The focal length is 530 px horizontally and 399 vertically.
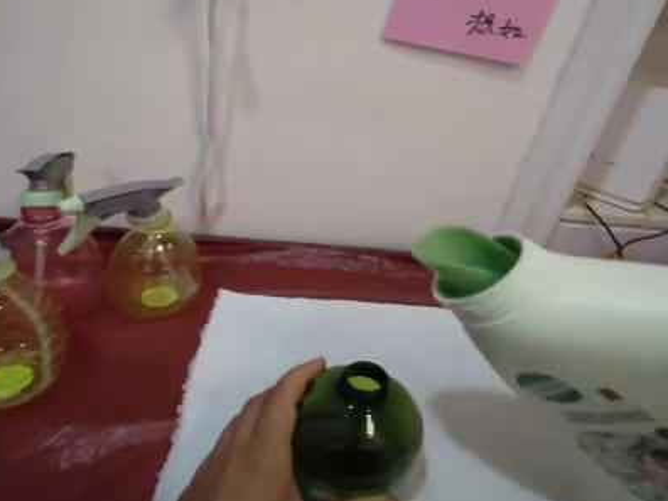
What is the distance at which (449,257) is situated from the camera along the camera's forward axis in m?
0.269

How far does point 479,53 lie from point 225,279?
0.381 m

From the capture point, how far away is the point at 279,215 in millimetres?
596

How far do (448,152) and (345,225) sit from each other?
161 mm

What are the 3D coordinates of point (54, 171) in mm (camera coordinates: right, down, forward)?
(-229, -84, 428)

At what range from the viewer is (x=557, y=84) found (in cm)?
47.2

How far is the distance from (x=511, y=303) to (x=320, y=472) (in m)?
0.181

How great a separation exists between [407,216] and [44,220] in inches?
14.02

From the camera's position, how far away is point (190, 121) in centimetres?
49.9

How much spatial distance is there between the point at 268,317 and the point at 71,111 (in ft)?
1.037

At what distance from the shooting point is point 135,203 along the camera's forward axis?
0.411 m

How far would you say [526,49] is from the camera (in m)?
0.443

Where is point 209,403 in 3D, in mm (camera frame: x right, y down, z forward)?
(-89, 139, 431)

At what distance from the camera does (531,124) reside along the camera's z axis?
509mm

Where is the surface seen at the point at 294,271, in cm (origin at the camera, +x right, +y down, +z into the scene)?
(-4.2, 2.6, 58.7)

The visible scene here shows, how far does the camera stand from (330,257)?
0.607 metres

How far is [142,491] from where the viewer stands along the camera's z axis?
1.249ft

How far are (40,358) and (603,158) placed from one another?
24.17 inches
